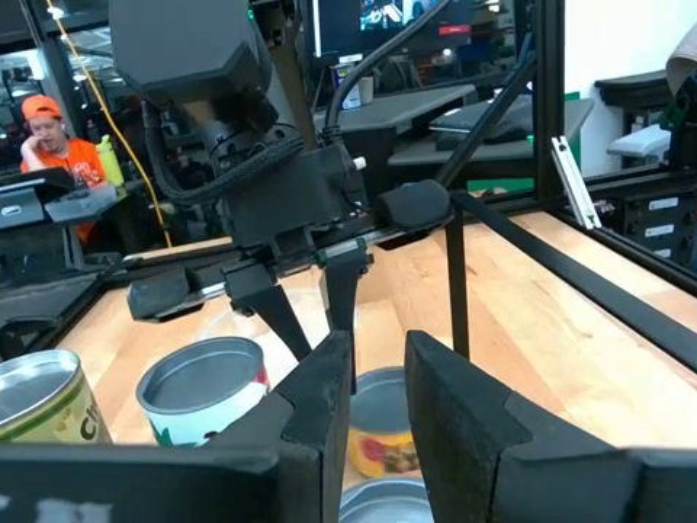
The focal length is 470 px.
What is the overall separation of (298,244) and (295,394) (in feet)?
0.597

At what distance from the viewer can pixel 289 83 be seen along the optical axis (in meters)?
0.268

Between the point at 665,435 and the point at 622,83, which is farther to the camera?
the point at 622,83

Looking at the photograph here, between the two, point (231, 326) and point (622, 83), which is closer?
point (231, 326)

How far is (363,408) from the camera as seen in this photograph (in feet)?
0.907

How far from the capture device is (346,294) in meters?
0.266

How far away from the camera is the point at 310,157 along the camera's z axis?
20.6cm

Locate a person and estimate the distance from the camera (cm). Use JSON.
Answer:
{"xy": [45, 131], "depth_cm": 249.6}

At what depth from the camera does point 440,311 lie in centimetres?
51.6

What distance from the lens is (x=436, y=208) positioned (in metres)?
0.266

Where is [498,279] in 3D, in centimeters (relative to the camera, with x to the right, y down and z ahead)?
(17.7, 2.2, 56.3)

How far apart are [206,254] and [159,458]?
78.6cm

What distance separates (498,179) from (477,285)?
1.385 ft

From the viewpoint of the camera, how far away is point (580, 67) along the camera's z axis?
124.17 inches

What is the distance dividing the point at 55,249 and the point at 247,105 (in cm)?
379.7

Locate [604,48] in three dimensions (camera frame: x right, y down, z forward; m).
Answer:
(1.669, -1.389, 3.119)

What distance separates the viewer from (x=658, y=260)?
53.8 centimetres

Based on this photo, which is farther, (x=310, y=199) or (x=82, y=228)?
(x=82, y=228)
